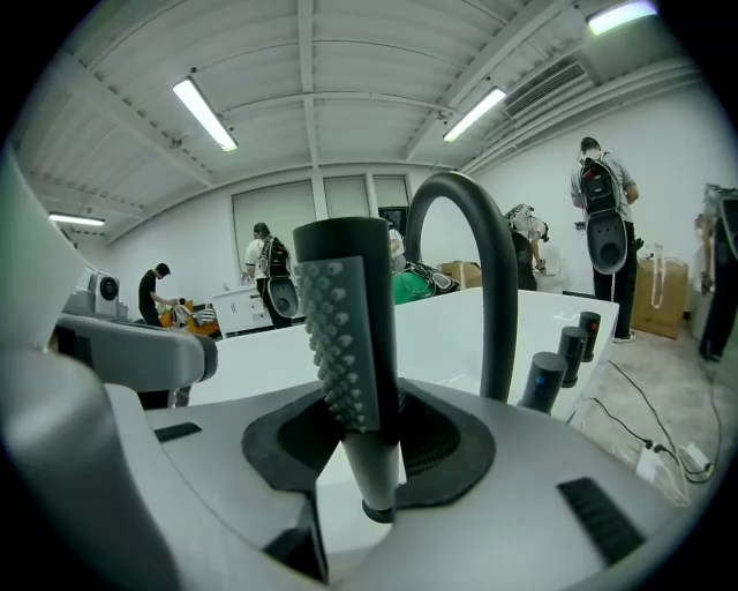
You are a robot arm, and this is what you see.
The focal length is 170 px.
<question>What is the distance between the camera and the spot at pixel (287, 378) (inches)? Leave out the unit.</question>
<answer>28.5</answer>
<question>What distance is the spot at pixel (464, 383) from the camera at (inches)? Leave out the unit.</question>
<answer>31.3</answer>
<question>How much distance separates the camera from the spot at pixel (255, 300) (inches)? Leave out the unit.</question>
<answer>91.1</answer>
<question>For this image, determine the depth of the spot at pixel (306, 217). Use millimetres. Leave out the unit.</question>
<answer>3027</answer>
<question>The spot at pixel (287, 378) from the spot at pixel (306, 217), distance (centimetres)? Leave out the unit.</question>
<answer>305.7</answer>
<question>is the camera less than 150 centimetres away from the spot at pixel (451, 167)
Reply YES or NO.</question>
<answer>NO</answer>
